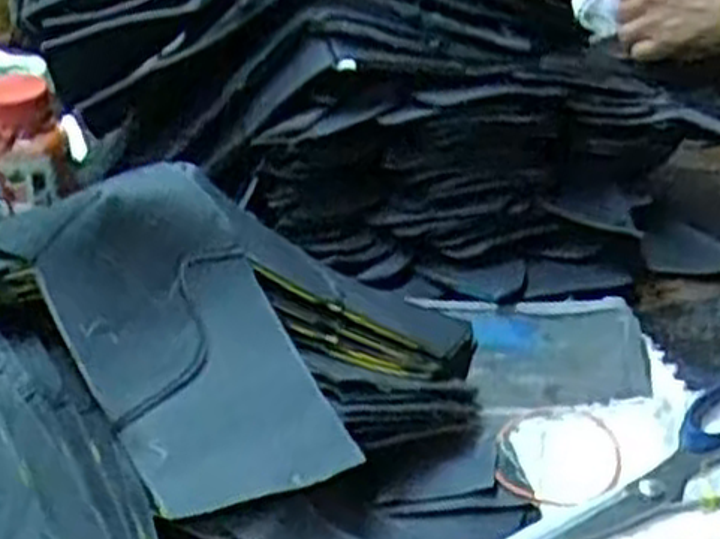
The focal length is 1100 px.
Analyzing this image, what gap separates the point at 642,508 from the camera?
0.468 metres

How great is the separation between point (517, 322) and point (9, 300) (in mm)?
252

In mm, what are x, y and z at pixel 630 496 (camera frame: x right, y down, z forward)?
(117, 98, 472)

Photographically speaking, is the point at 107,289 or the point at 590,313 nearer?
the point at 107,289

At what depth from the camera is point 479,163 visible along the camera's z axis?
63.9cm

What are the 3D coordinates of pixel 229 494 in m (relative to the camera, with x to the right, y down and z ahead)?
(-0.051, 0.088, 0.433)

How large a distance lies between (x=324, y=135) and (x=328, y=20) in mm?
68

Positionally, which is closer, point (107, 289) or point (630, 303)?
point (107, 289)

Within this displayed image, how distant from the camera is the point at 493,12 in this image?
0.677m

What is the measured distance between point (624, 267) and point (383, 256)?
5.48 inches

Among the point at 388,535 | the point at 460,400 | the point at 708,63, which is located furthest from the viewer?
the point at 708,63

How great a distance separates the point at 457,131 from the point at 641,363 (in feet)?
0.579

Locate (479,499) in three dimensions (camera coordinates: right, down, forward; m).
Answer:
(0.052, 0.099, 0.471)

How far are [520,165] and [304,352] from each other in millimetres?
220

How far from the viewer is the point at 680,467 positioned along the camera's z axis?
1.584 feet

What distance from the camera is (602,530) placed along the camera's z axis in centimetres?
46.1

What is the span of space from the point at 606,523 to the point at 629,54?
0.530 m

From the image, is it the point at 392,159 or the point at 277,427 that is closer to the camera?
the point at 277,427

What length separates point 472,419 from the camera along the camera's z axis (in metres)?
0.501

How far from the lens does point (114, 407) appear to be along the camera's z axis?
1.500ft

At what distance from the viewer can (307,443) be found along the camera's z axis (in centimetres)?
44.6

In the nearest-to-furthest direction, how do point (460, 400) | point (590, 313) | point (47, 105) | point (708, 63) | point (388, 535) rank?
point (388, 535) → point (460, 400) → point (590, 313) → point (47, 105) → point (708, 63)

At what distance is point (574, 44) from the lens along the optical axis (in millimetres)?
697
